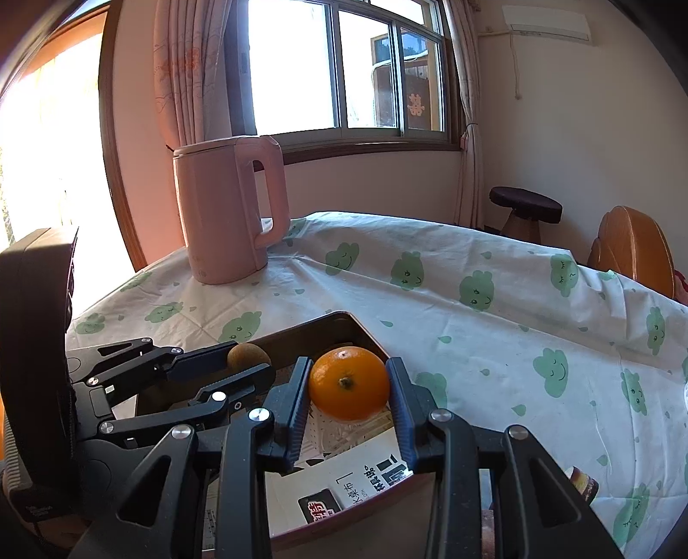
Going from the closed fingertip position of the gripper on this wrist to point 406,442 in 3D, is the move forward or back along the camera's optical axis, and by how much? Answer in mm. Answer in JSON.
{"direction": "back", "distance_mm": 59}

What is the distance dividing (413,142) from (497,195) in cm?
72.0

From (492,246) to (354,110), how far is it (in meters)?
1.417

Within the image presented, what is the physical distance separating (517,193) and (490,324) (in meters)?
1.916

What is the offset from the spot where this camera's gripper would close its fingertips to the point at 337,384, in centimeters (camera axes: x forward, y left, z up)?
(-3.6, 0.5, 0.4)

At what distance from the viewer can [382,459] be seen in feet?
0.514

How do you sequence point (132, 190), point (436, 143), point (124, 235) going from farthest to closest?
1. point (436, 143)
2. point (124, 235)
3. point (132, 190)

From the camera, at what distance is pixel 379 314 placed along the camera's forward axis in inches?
11.36

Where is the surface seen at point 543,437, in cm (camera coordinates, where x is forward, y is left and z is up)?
(14.4, -15.8, -11.4)

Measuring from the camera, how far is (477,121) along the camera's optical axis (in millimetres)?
1626

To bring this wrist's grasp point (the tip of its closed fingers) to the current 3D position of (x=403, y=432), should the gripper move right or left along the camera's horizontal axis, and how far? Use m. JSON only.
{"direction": "right", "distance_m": 0.017}

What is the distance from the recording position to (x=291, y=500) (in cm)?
13.4

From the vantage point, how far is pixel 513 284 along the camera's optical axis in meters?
0.270

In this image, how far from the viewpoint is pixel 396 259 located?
34.3 centimetres

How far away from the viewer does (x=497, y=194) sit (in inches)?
62.45

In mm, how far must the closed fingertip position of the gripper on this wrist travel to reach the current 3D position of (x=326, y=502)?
97

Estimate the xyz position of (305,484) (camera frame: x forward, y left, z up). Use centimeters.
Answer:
(14.4, 2.8, -12.8)

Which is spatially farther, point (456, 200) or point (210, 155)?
point (456, 200)

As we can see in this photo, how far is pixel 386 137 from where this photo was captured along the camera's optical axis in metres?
1.443

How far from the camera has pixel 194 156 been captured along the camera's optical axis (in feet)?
0.900

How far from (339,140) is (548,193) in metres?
1.792

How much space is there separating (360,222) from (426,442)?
13.93 inches

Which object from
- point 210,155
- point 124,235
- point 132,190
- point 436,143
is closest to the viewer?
point 210,155

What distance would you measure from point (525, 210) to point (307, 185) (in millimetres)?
1473

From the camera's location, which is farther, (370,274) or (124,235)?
(124,235)

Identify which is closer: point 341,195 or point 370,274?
point 370,274

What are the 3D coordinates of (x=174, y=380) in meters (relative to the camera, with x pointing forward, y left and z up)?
(0.131, 0.106, -0.052)
